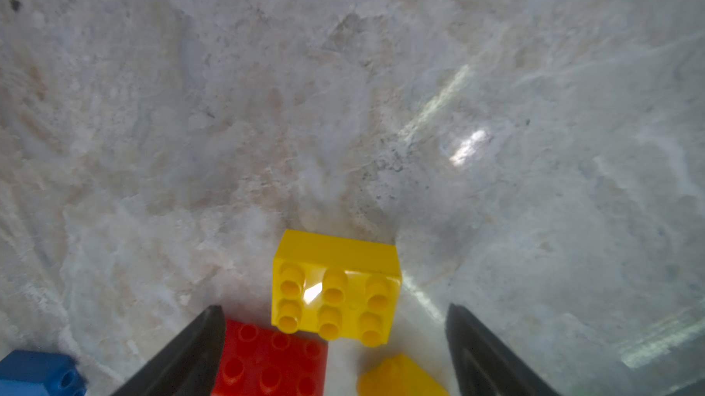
> Moving the center of a region of interest from the blue brick at <33, 377> over to the red lego at <273, 366>, is the horizontal move to the right or left?
Right
> If the blue brick at <33, 377> started tipping sideways toward the red lego at <273, 366>, which side of the blue brick at <33, 377>, left or right as the camera sees it, would need a brace?
Right
